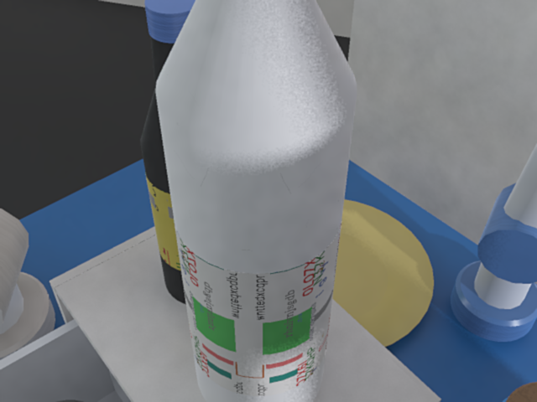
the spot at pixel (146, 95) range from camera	261.8 centimetres
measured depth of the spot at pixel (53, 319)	64.9 centimetres
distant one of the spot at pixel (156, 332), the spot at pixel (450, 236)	the spot at pixel (450, 236)
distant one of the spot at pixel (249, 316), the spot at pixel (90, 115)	the spot at pixel (90, 115)
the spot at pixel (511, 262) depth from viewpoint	57.2 centimetres
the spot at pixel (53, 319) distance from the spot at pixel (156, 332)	24.2 centimetres
